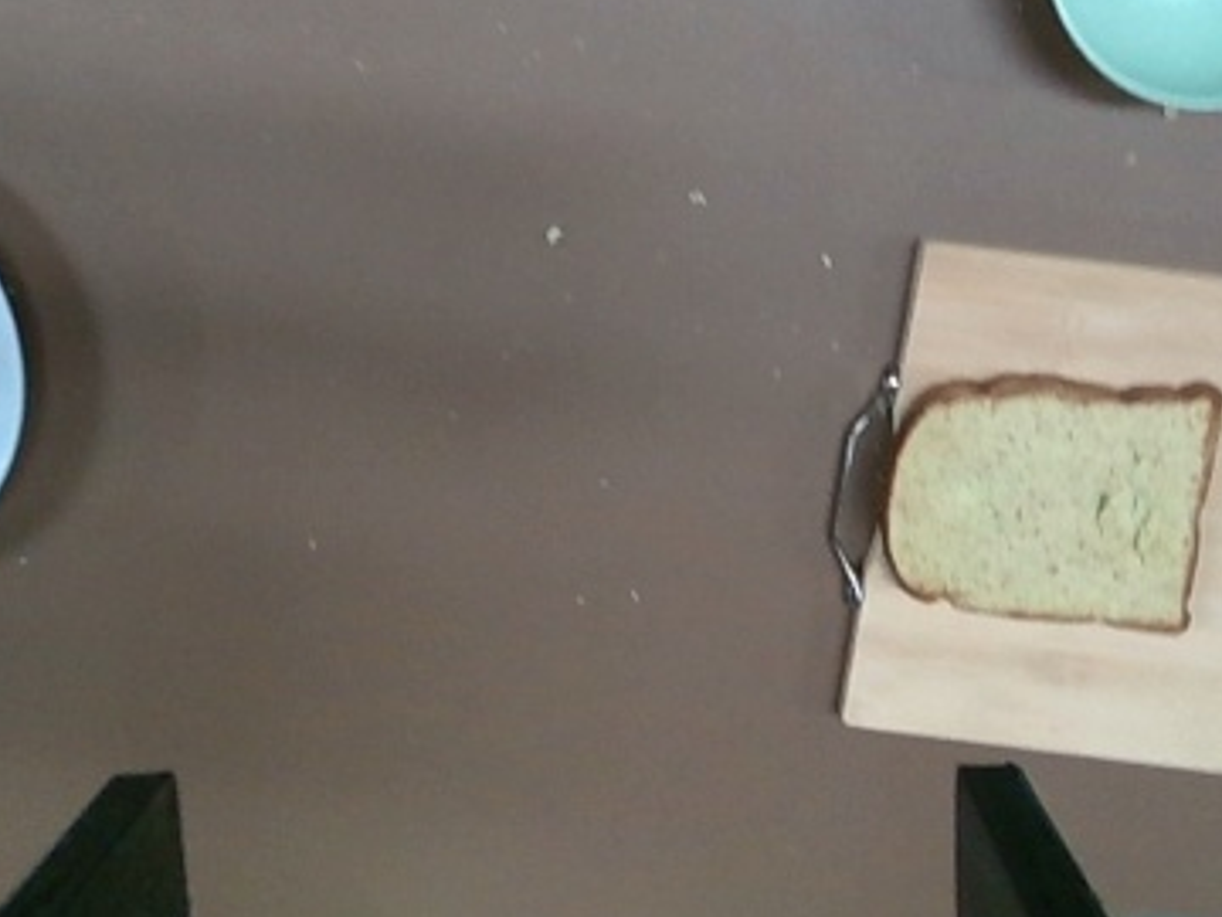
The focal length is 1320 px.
Test: the bread slice near (1047, 494) width greater than 20 cm? Answer in JSON. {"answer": false}
How far is the bread slice near (1047, 494) from where the picture was taken? (in centimeters) Answer in JSON. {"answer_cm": 58.5}
